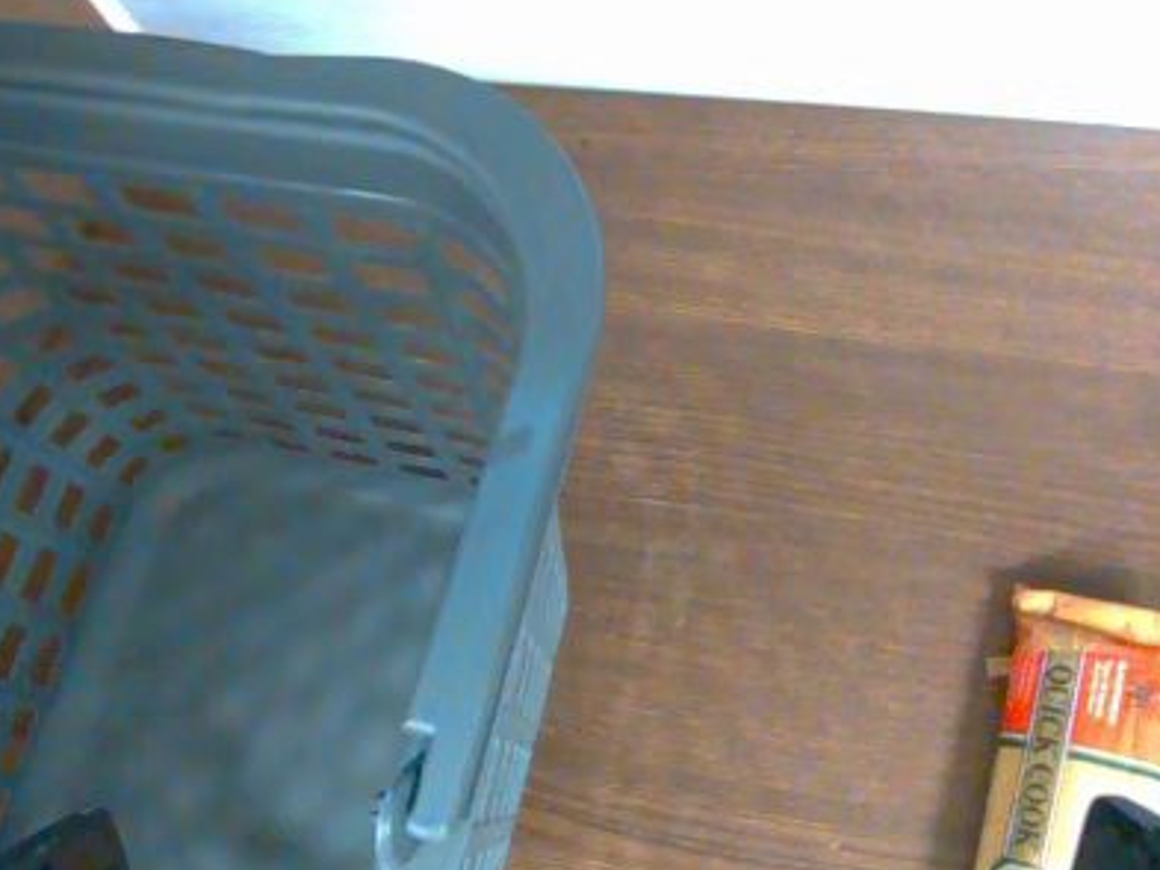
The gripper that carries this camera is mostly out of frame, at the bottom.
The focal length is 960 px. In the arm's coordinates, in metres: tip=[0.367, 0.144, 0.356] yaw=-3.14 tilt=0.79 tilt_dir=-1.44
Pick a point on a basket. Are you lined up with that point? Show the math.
Basket: at (128, 299)
Spot straight below the gripper: (703, 849)
Gap right in the image ≈ -0.206 m
Gap up in the image ≈ 0.193 m
Image right, in the arm's axes = (cos(yaw), sin(yaw)) = (cos(-3.14), sin(-3.14)) = (-1.000, -0.002)
Image up, in the arm's axes = (-sin(yaw), cos(yaw)) = (0.002, -1.000)
Move = gap right × image right + gap up × image up = -0.206 × (-1.000, -0.002) + 0.193 × (0.002, -1.000) = (0.206, -0.193) m
Goal = tip + move = (0.367, 0.144) + (0.206, -0.193) = (0.573, -0.049) m
Distance to move = √(0.206² + (-0.193)²) = 0.282 m
Lined up (within 0.02 m)? 0.282 ≥ 0.02, so no
